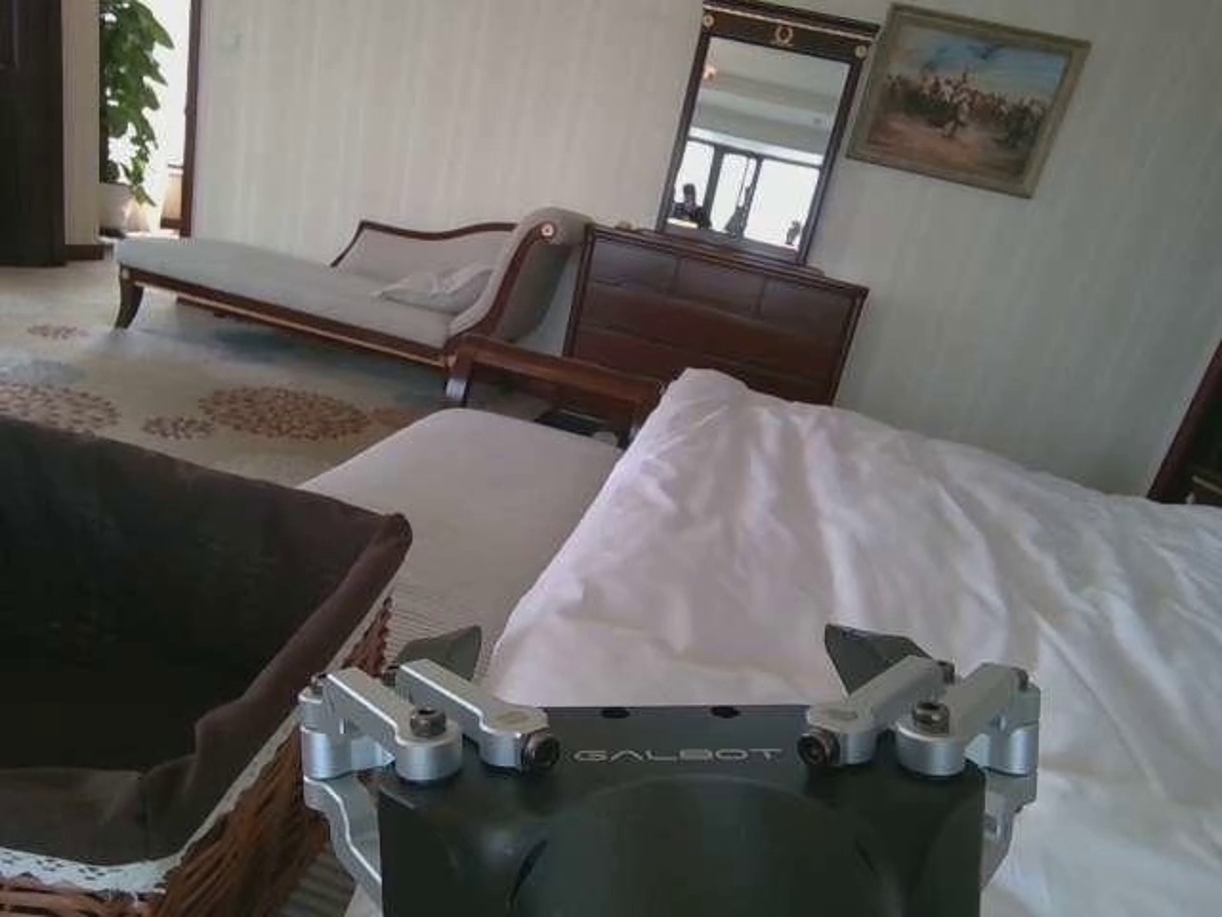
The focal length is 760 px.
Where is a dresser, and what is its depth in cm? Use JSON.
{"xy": [663, 304], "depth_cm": 308.2}
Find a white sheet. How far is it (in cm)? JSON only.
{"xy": [757, 520], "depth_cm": 85.8}
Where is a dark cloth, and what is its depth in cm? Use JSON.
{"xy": [176, 593], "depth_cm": 60.6}
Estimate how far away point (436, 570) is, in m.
0.971
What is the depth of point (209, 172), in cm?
366.6
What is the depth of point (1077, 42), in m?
2.999
